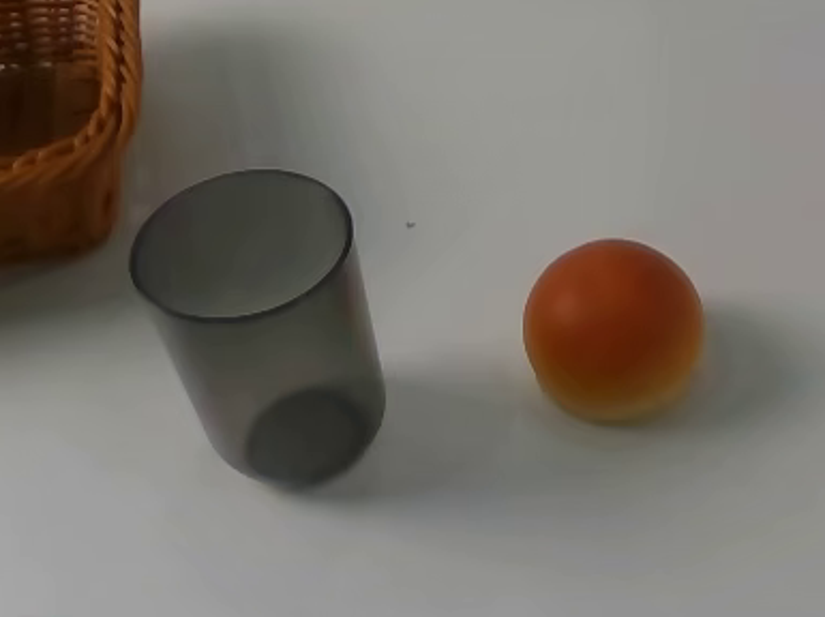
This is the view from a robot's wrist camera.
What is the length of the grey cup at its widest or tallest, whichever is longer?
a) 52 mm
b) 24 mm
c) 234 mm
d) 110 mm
d
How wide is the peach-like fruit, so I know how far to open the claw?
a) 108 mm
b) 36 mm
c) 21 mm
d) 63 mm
d
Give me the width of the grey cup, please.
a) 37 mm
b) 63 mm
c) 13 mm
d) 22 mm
b
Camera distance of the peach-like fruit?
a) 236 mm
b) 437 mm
b
